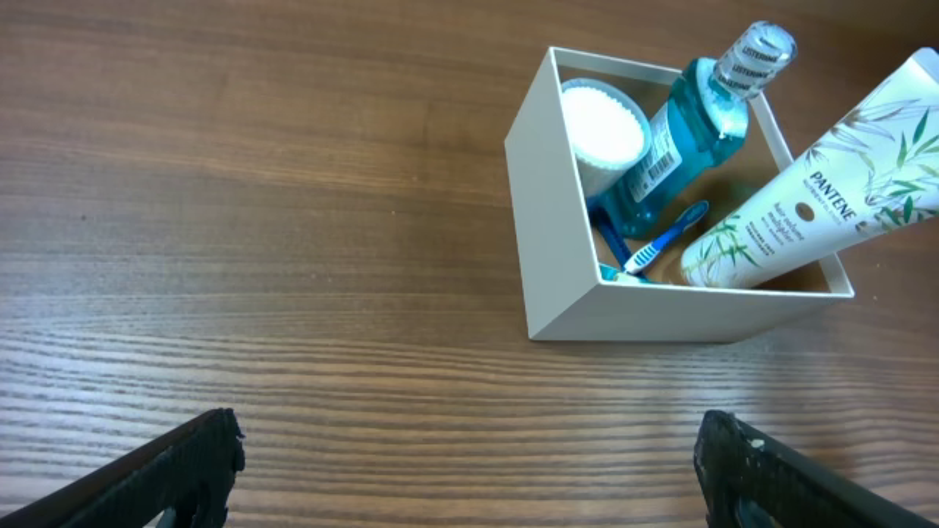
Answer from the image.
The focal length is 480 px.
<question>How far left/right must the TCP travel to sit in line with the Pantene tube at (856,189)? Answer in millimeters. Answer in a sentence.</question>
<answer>The off-center distance of the Pantene tube at (856,189) from the gripper centerline is 214 mm right.</answer>
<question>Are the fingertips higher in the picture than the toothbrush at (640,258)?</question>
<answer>No.</answer>
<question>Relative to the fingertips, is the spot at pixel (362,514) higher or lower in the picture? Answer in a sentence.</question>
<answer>In the picture, the spot at pixel (362,514) appears lower than the fingertips.</answer>
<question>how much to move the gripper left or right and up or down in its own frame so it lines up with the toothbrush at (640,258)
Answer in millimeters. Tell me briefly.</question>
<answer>Move 133 mm right and 87 mm down.</answer>
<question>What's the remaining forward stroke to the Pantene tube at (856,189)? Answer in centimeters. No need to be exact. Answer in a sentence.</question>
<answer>The approach-axis offset between the TCP and the Pantene tube at (856,189) is 18 cm.</answer>
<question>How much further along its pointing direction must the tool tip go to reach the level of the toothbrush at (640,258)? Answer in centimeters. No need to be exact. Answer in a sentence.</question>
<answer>Along the gripper's pointing direction, the toothbrush at (640,258) lies ahead of the fingertips by 27 cm.</answer>
